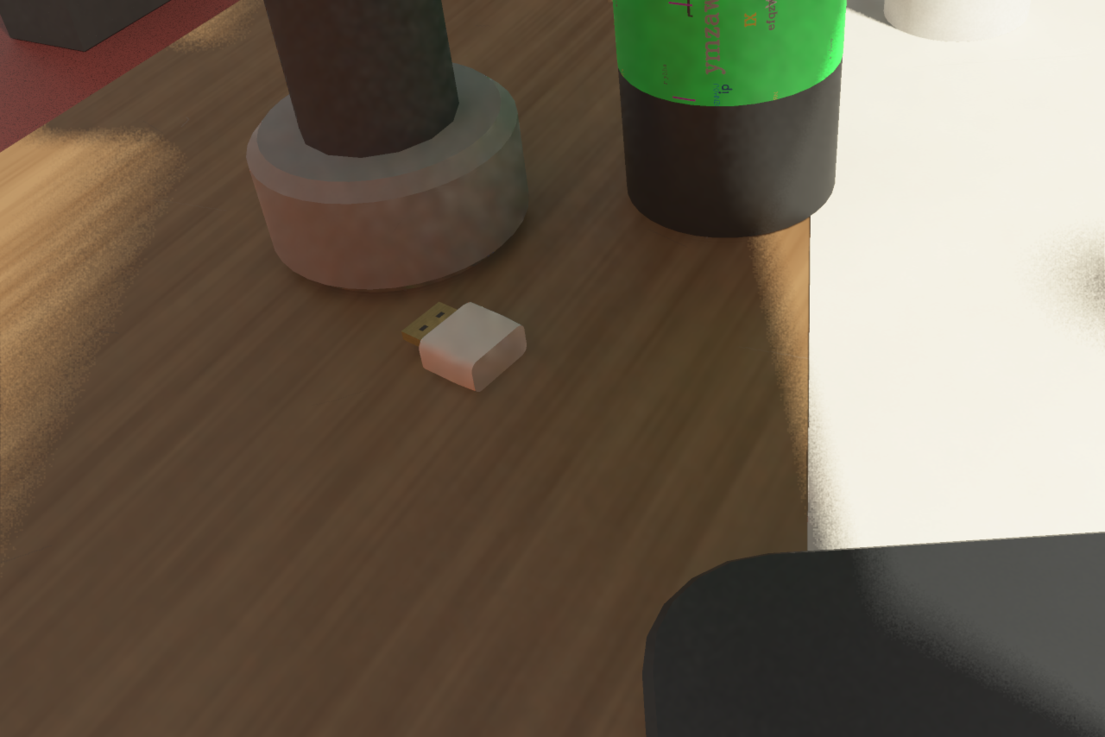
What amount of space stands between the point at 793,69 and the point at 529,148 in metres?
0.104

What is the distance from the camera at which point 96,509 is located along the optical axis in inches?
10.45

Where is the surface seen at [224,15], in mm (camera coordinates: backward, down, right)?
(-474, -143, -133)

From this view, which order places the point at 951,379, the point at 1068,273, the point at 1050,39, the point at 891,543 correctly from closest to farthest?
the point at 891,543, the point at 951,379, the point at 1068,273, the point at 1050,39

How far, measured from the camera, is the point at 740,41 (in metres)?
0.281

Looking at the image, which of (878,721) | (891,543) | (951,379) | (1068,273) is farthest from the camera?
(1068,273)

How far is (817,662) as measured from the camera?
0.203 metres

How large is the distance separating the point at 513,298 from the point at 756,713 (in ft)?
0.471

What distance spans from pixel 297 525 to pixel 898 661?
12.8cm

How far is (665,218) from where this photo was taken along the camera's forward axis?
0.324 meters

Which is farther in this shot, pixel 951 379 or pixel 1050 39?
pixel 1050 39

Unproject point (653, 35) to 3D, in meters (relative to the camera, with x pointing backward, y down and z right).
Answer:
(-0.289, -0.082, 0.025)

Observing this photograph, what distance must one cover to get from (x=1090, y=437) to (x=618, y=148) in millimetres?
168

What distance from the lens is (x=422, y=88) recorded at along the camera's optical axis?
298 mm

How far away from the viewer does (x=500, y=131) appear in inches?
12.22

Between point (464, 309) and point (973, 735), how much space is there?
0.155m

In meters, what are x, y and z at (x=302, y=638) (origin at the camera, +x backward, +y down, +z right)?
(-0.232, 0.054, -0.050)

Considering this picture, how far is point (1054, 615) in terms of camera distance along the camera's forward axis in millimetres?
205

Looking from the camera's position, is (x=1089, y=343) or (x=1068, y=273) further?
(x=1068, y=273)

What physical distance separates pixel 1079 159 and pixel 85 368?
0.278 meters

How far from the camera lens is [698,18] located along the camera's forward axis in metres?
0.279

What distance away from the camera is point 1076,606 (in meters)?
0.206

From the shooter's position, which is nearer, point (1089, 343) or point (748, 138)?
point (1089, 343)
